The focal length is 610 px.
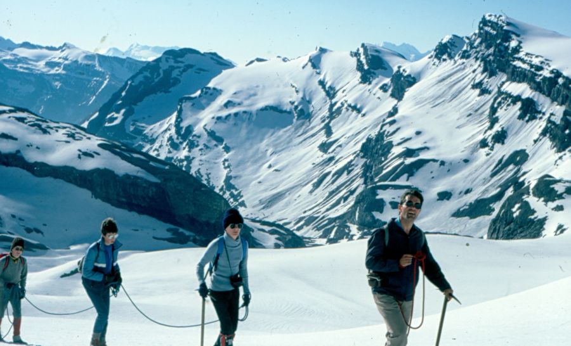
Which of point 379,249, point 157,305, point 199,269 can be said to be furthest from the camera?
point 157,305

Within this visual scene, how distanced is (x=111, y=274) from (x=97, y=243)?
27.2 inches

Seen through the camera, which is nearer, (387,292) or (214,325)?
(387,292)

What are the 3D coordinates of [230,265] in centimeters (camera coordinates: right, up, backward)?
(-100, -168, -1105)

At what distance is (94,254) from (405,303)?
625cm

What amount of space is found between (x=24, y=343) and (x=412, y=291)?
32.1 ft

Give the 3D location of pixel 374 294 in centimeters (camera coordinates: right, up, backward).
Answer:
(136, -186, -926)

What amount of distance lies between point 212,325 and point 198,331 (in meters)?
3.74

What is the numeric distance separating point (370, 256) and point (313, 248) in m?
39.0

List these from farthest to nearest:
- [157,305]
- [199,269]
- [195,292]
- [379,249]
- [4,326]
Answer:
1. [195,292]
2. [157,305]
3. [4,326]
4. [199,269]
5. [379,249]

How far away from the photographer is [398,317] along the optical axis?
29.6 feet

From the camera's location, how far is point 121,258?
64375mm

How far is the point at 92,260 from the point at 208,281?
8.03 ft

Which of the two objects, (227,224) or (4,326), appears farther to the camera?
(4,326)

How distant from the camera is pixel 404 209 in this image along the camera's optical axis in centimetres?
901

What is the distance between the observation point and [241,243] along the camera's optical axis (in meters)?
11.3

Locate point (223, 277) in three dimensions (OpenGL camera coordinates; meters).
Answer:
(-1.14, -1.91, -11.07)

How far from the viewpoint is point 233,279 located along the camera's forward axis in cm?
1105

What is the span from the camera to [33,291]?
50.8 meters

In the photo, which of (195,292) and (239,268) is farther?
(195,292)

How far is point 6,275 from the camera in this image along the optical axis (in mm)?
15305

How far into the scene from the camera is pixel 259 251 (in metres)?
47.5

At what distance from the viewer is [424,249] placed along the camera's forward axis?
30.4 ft
